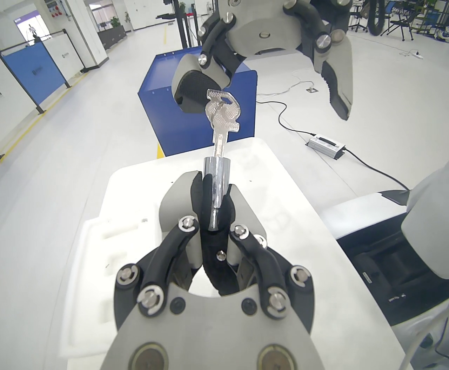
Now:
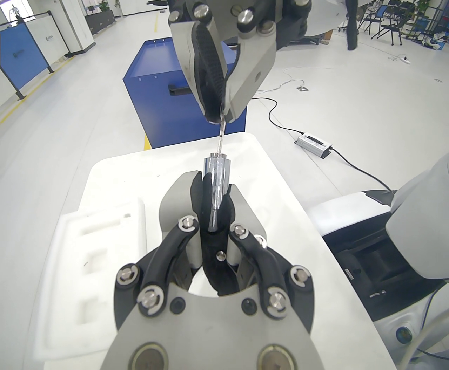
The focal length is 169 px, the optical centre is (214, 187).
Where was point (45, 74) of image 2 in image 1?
[62, 89]
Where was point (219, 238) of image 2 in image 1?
moved
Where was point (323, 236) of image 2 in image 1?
[338, 239]
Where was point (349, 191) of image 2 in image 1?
[365, 192]
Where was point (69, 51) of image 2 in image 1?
[84, 66]
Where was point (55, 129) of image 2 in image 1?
[74, 141]
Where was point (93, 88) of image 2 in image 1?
[108, 101]
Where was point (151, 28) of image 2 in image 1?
[160, 40]
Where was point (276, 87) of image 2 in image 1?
[285, 90]
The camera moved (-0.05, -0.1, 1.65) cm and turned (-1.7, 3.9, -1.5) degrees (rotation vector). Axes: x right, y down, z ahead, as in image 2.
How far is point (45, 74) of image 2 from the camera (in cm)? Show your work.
Same point in image 1: (62, 89)
Lens distortion: too large to triangulate
Depth by eye ≈ 343.2 cm
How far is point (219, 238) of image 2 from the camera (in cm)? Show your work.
Same point in image 1: it moved, so can't triangulate
Depth by eye ≈ 10.2 cm
